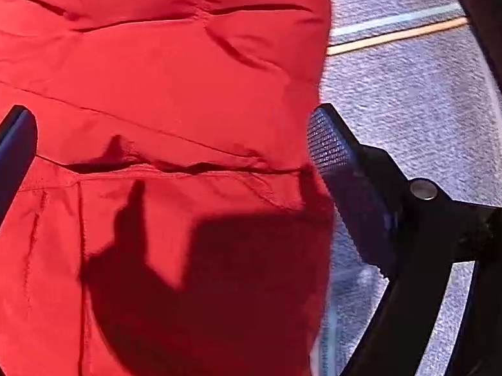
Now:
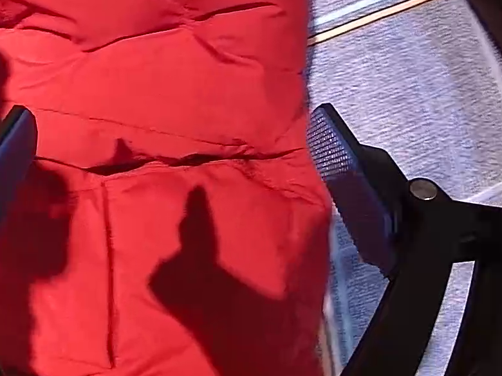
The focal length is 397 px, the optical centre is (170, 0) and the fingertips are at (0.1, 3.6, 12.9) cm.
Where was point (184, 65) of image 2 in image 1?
[196, 62]
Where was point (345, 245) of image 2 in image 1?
[338, 270]
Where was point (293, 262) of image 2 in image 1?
[293, 285]
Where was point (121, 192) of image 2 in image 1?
[99, 195]
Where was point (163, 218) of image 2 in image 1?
[152, 230]
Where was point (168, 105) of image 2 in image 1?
[176, 104]
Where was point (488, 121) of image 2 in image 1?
[484, 158]
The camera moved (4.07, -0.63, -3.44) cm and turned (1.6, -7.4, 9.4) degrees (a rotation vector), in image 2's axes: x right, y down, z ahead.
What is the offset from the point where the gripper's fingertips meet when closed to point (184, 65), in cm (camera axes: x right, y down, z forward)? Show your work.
Same point in image 1: (196, 62)
Lens distortion: small
With the camera's turn undone = (196, 62) rotated by (-1.6, 7.4, -9.4) degrees = (259, 65)
Parallax in x = 259 - 184 = 75 px
Pixels from centre = 259 - 170 = 89 px
Depth = (focal length × move right - pixels from centre × move ahead) / parallax = (397 × 4.07 - 89 × (-3.44)) / 75 = (1615.79 - (-306.16)) / 75 = 1921.95 / 75 = 25.6 cm
Right of the camera = (x - centre x) × depth / focal length = (184 - 170) × 25.6 / 397 = 0.9 cm
Down from the camera = (y - centre y) × depth / focal length = (65 - 0) × 25.6 / 397 = 4.2 cm
Offset = (right, down, depth) - fingertips = (0.9, 4.2, 25.6) - (0.1, 3.6, 12.9) = (0.8, 0.6, 12.7) cm
Between the fingers? no
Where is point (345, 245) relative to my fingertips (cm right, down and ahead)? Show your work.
Same point in image 1: (338, 270)
Lens distortion: too large to triangulate
Estimated depth ≈ 19.4 cm
Right of the camera ≈ 10.9 cm
Down from the camera ≈ 15.3 cm
Offset = (right, down, depth) - fingertips = (10.9, 15.3, 19.4) - (0.1, 3.6, 12.9) = (10.8, 11.7, 6.5) cm
Between the fingers? no
